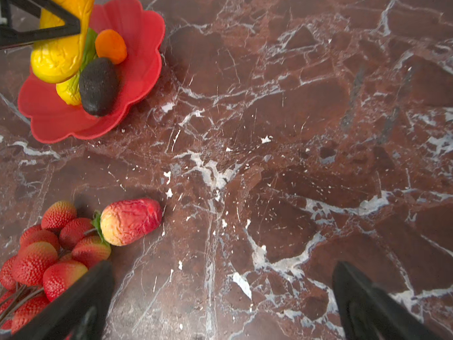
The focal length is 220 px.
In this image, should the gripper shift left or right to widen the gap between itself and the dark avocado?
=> Right.
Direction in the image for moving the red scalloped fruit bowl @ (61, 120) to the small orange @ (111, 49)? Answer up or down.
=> Up.
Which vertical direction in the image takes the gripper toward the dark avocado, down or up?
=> Up.
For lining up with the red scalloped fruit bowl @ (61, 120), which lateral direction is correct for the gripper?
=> Left.
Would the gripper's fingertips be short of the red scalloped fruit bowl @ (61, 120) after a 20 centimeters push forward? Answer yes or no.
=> Yes.
